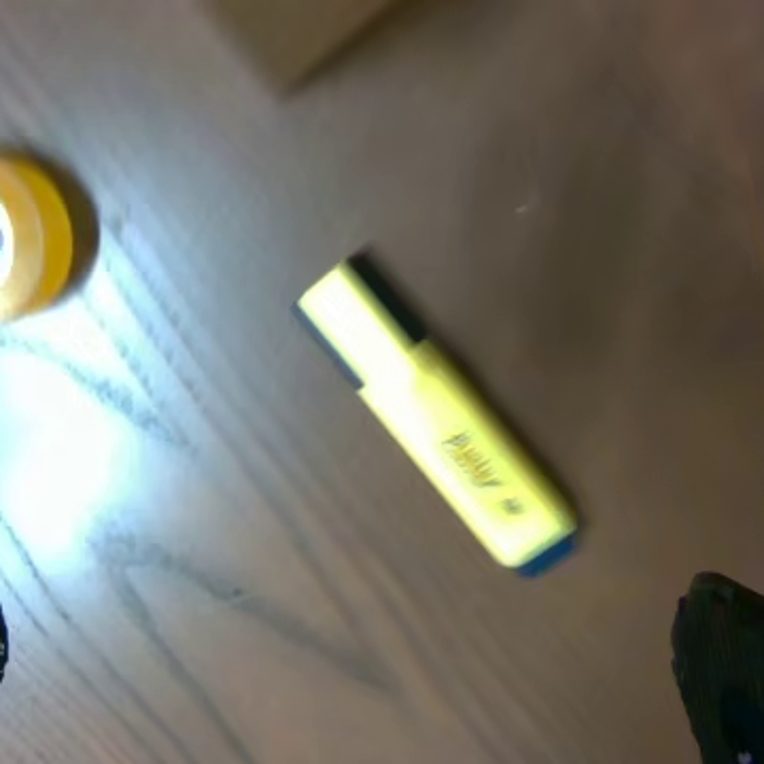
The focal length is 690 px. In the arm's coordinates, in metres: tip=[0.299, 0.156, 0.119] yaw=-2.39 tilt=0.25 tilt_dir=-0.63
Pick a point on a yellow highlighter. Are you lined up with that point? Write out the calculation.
Yellow highlighter: at (417, 393)
Where the gripper would land: (355, 412)
Error right in the picture: about 0.018 m
Error up in the picture: about 0.009 m
Picture right, in the arm's axes = (cos(yaw), sin(yaw)) = (cos(-2.39), sin(-2.39)) = (-0.731, -0.683)
Picture up, in the arm's axes = (-sin(yaw), cos(yaw)) = (0.683, -0.731)
Move = error right * picture right + error up * picture up = 0.018 * (-0.731, -0.683) + 0.009 * (0.683, -0.731) = (-0.007, -0.019) m
Target = tip + move = (0.299, 0.156) + (-0.007, -0.019) = (0.292, 0.137) m
Length of the move = sqrt((-0.007)^2 + (-0.019)^2) = 0.02025 m
Lined up (within 0.02 m)? 0.02025 >= 0.02, so no
